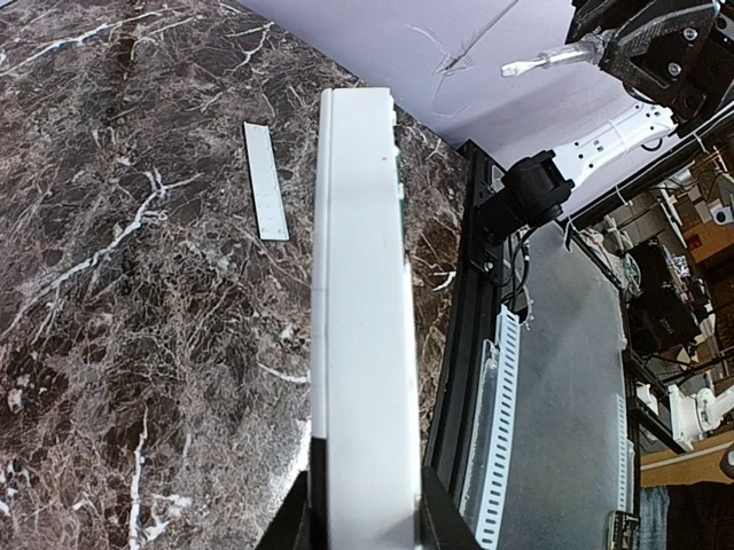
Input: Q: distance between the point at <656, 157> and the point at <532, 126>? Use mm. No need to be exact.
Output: ~264 millimetres
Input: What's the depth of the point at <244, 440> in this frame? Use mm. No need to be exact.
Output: ~269 millimetres
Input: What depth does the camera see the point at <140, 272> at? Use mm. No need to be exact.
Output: ~278 millimetres
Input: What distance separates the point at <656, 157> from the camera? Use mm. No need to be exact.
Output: ~584 millimetres
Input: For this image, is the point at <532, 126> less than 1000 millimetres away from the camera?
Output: yes
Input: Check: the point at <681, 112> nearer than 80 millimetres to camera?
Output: no
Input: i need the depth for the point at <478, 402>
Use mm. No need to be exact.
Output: ~411 millimetres
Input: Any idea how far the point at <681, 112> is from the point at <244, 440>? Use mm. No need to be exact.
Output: ~351 millimetres
